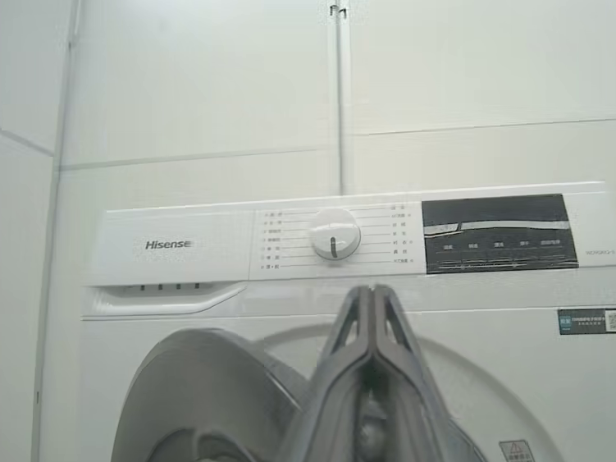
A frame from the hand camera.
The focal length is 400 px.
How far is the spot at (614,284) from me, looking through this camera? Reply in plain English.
The depth is 339 mm.
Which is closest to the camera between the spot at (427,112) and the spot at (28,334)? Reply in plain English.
It looks like the spot at (427,112) is nearer.
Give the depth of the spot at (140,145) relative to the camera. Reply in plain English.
Depth: 1139 mm.
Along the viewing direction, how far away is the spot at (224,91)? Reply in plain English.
Roughly 1105 mm from the viewpoint.
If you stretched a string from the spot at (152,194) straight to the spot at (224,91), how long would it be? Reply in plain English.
It comes to 328 mm.
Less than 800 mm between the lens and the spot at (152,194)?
no
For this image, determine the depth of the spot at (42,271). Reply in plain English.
Looks like 1187 mm.
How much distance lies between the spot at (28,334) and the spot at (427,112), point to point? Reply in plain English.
Straight line: 1187 mm.
